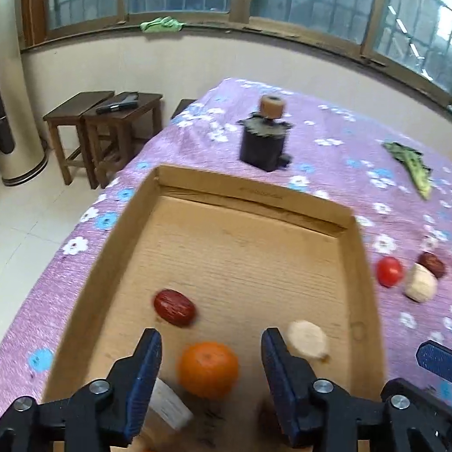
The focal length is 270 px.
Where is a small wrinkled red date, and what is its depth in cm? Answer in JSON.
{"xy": [174, 307], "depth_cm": 17.7}
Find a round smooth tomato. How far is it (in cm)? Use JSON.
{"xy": [390, 271], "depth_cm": 22.3}
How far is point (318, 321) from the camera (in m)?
0.205
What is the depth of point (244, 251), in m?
0.235
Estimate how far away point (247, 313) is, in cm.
20.0
